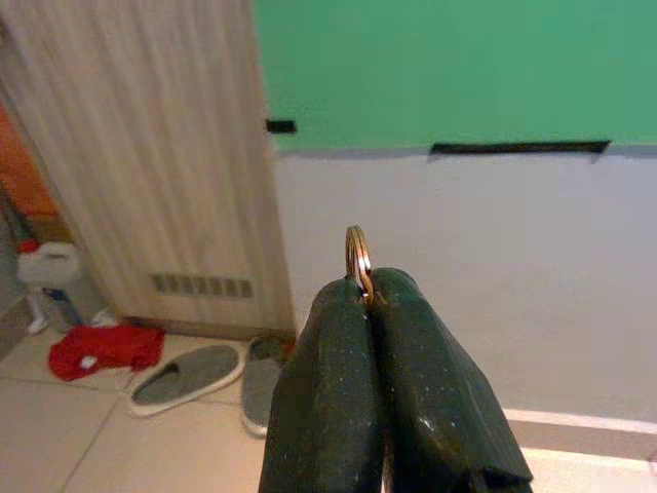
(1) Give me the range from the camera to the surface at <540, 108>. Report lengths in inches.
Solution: 17.6 inches
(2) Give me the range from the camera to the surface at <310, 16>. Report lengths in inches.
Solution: 16.7 inches
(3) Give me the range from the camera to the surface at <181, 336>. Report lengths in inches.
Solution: 39.0 inches
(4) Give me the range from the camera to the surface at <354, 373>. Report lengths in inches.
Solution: 2.4 inches
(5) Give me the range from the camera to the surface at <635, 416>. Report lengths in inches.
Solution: 29.0 inches
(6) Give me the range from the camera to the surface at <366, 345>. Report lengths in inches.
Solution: 2.7 inches
